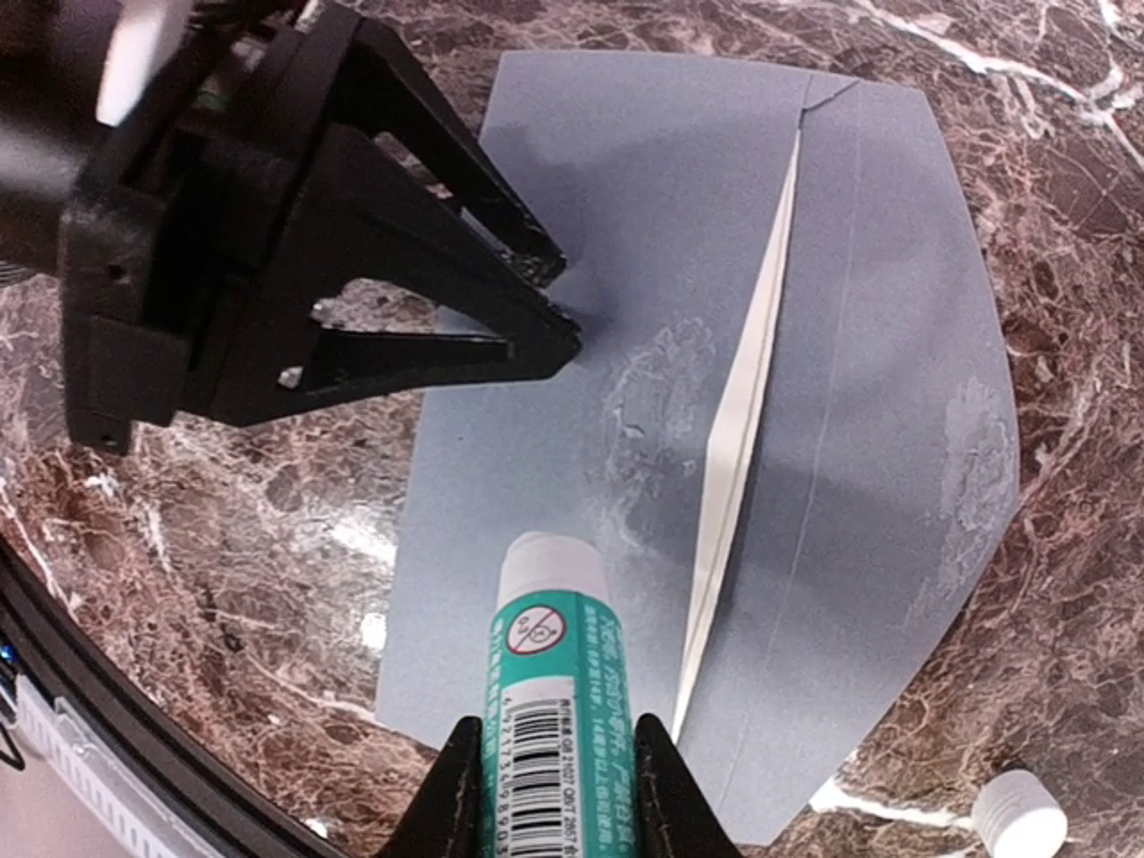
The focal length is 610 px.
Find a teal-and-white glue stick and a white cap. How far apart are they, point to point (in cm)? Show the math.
Teal-and-white glue stick: pixel (558, 760), depth ~ 6.9 cm
White cap: pixel (542, 562), depth ~ 10.3 cm
Difference in the image plane ~ 1.9 cm
Depth difference = 10.3 - 6.9 = 3.4 cm
Total distance = sqrt(difference in the image plane**2 + depth difference**2) = sqrt(1.9**2 + 3.4**2) = 3.9 cm
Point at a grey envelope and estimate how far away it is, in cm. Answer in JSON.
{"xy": [649, 159], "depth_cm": 15.6}
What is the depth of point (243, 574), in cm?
19.6
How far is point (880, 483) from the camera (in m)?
0.14
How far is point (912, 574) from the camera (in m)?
0.14
